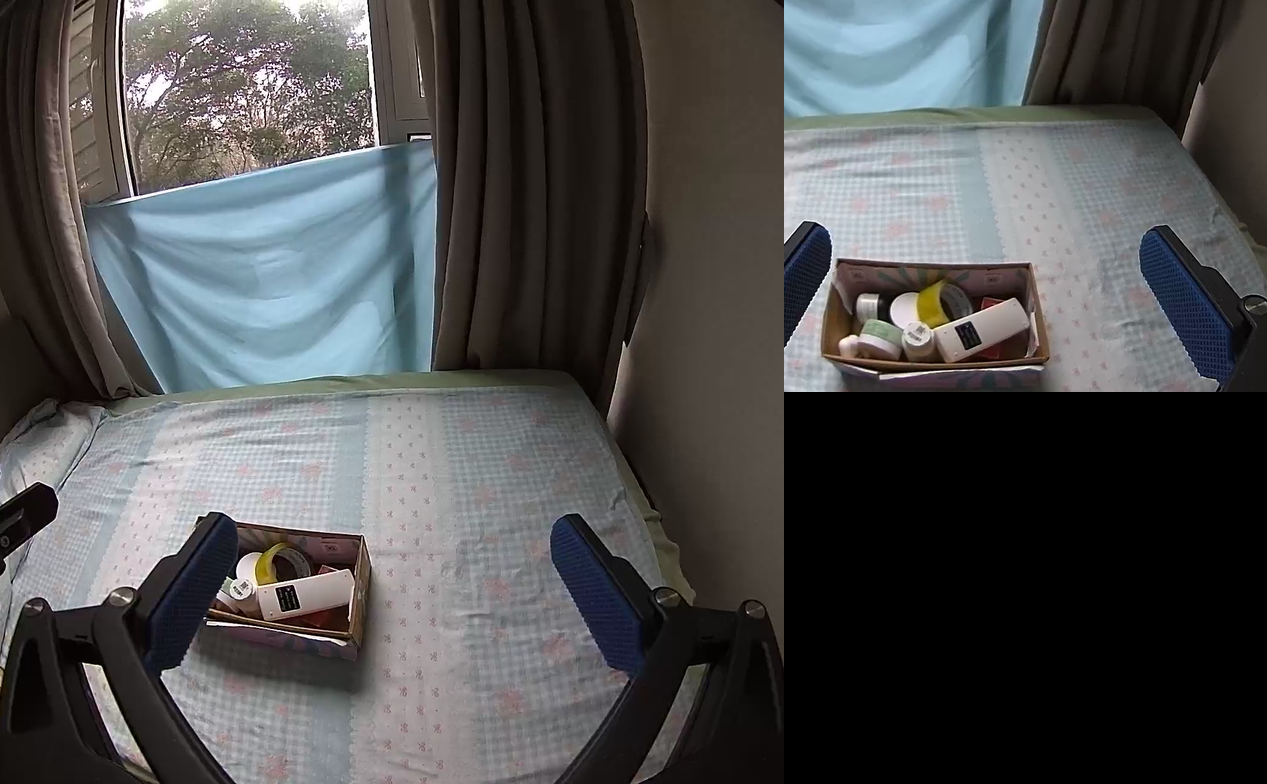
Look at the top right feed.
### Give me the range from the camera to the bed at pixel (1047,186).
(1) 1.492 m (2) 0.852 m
(2) 0.852 m

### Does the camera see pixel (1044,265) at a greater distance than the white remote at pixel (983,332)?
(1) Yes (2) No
(1) Yes

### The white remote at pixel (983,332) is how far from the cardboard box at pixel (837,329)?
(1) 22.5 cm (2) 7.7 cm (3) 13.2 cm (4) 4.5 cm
(1) 22.5 cm

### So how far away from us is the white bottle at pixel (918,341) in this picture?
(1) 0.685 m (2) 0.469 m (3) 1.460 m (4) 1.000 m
(2) 0.469 m

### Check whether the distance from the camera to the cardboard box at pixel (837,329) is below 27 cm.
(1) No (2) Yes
(1) No

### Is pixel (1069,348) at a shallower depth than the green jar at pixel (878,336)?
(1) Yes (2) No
(2) No

